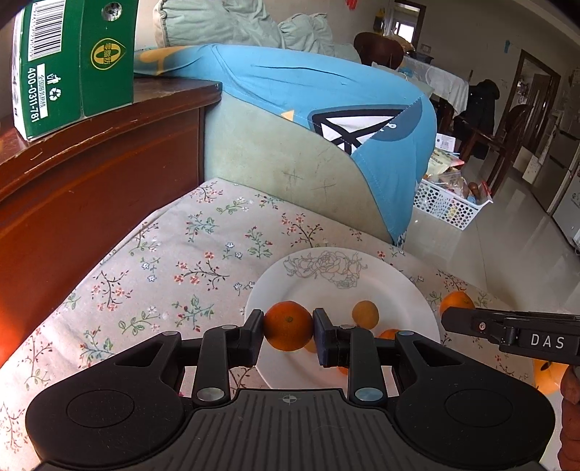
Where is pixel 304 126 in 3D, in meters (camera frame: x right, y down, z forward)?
(0.017, -0.157, 0.319)

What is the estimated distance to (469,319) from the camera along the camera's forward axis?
0.503ft

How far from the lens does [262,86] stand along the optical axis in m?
0.31

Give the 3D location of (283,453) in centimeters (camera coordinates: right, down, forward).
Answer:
(-0.1, 4.0, 4.2)

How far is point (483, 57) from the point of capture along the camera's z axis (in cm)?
256.9

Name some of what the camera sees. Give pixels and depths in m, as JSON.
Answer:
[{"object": "white plate", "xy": [395, 290], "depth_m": 0.297}, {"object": "orange", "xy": [288, 326], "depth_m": 0.134}]

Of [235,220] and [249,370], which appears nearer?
[249,370]

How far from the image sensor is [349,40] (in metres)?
1.54

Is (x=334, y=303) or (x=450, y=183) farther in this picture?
(x=450, y=183)

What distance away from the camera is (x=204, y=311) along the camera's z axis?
25.6cm

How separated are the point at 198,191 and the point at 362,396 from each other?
0.38 metres

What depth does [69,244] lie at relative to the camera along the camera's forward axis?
8.63 inches

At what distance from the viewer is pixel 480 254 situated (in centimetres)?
101.6

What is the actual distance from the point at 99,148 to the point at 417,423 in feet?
1.02

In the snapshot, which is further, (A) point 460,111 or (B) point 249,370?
(A) point 460,111

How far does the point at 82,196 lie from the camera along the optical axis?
216mm

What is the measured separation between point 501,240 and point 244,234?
5.081 feet

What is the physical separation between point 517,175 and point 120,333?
4.20m
